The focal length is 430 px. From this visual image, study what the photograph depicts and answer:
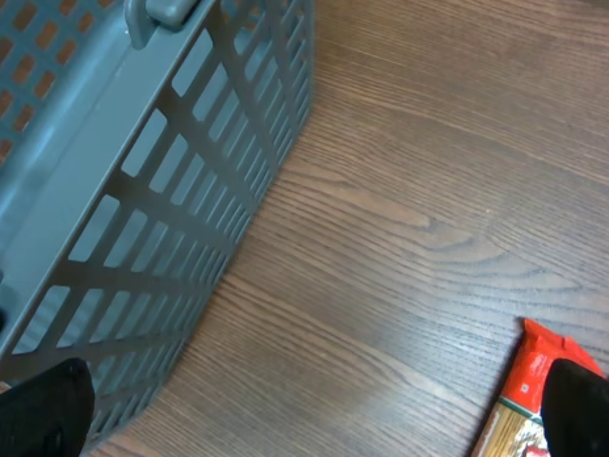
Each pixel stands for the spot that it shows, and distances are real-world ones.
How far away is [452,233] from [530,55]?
0.188 m

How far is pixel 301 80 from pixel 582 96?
10.47 inches

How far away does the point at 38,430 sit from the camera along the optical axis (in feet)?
0.255

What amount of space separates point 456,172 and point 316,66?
0.558 feet

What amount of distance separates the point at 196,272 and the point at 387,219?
0.178 meters

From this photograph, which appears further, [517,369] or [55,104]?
[55,104]

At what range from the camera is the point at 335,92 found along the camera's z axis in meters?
0.412

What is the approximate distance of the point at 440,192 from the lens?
0.378 m

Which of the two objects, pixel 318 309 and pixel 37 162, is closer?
pixel 318 309

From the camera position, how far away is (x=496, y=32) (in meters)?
0.404

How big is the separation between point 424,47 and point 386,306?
250 mm

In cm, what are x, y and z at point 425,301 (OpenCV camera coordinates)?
(10.3, 6.2, 36.0)

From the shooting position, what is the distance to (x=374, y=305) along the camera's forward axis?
1.197 ft

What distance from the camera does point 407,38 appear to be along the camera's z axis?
1.361 feet

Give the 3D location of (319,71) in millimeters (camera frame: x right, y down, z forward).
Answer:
(15, -154, 419)

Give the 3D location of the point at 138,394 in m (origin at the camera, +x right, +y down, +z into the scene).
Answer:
(-0.116, 0.117, 0.298)

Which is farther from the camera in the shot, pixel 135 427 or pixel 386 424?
pixel 135 427

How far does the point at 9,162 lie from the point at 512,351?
1.547 feet

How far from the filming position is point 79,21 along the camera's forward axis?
0.398 m

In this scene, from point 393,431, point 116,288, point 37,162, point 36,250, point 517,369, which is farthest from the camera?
point 37,162

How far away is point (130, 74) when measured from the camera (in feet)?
0.398

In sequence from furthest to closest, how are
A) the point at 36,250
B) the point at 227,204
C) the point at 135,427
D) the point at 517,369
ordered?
1. the point at 135,427
2. the point at 517,369
3. the point at 227,204
4. the point at 36,250

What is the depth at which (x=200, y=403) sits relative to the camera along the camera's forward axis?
1.205 feet
